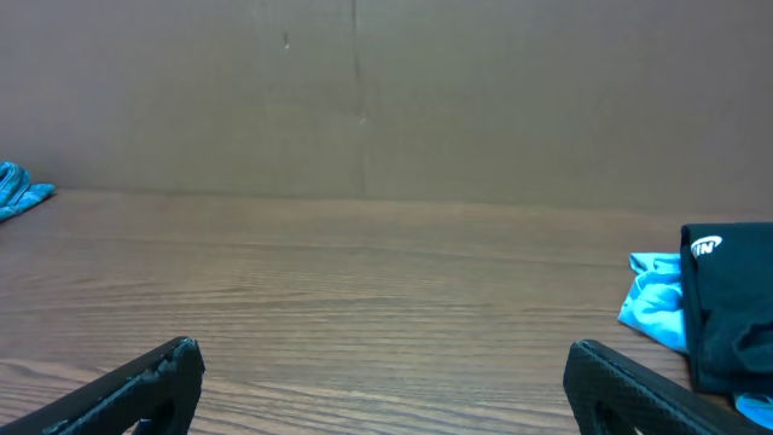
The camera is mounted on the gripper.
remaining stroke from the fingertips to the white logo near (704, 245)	0.239 m
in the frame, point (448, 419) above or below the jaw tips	below
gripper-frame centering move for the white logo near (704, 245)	0.290 m right / 0.099 m down
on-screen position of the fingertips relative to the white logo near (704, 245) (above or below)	below
